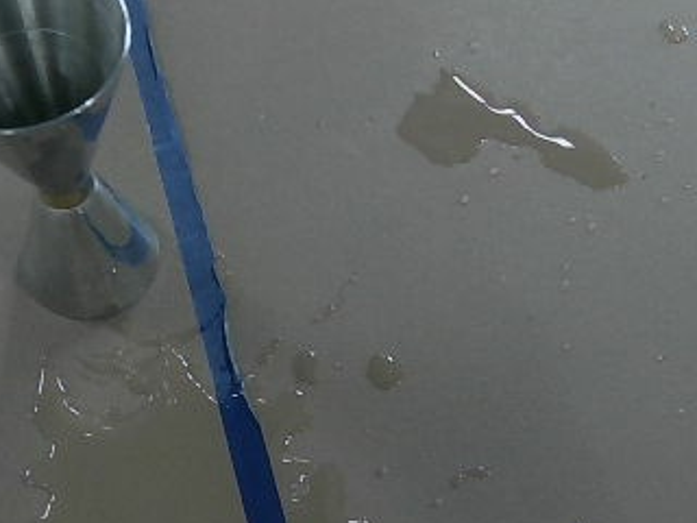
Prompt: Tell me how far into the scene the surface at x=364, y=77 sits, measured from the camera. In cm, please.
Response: 34.7 cm

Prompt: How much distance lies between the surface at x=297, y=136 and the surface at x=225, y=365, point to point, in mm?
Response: 82 mm

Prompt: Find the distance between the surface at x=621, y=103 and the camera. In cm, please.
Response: 35.2 cm

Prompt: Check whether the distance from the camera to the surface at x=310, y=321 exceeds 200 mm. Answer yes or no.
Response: yes

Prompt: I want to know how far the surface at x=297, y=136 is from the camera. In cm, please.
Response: 33.5 cm

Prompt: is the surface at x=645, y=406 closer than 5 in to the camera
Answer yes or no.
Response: no

